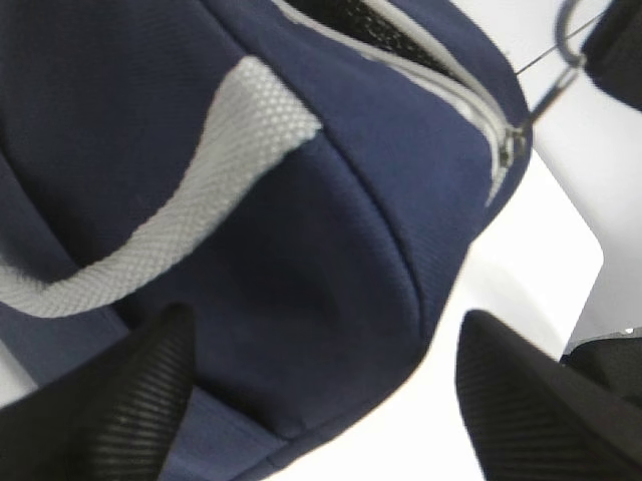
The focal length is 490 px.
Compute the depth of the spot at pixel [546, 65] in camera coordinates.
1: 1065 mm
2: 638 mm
2: 638 mm
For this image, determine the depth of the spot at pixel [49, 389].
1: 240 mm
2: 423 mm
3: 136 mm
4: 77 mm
4: 77 mm
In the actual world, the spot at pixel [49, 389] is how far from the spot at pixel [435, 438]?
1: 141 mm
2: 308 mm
2: 308 mm
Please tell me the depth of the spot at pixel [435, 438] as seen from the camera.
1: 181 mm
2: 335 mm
2: 335 mm
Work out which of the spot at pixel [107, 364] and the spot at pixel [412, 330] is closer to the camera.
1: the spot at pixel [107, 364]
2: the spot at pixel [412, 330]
1: the spot at pixel [107, 364]
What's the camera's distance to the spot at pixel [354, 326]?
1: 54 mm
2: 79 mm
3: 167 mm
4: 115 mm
4: 115 mm
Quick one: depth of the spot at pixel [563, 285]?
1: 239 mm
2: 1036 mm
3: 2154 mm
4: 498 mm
4: 498 mm
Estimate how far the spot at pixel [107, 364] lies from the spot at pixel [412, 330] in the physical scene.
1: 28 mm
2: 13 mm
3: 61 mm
3: 61 mm
